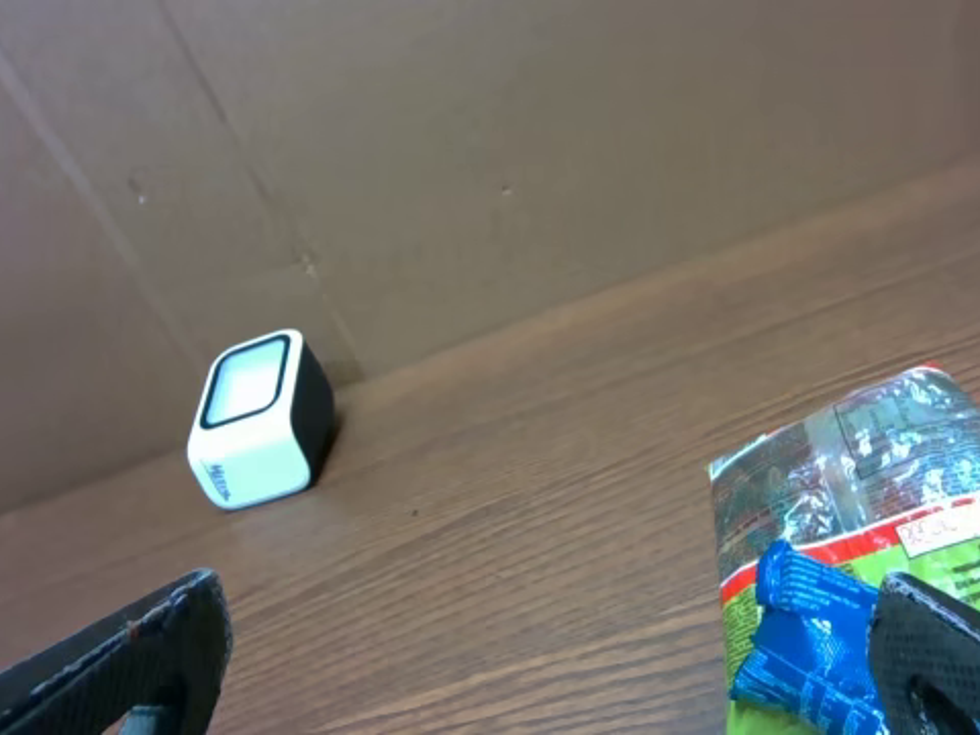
Prompt: If the white barcode scanner were slid straight toward the packet at (x=893, y=486), would it move left or right across the image?
Response: Right

Prompt: Suppose the packet at (x=893, y=486) is to be moved into the white barcode scanner's column of the photo. Is the needed shift toward the left?
Response: Yes

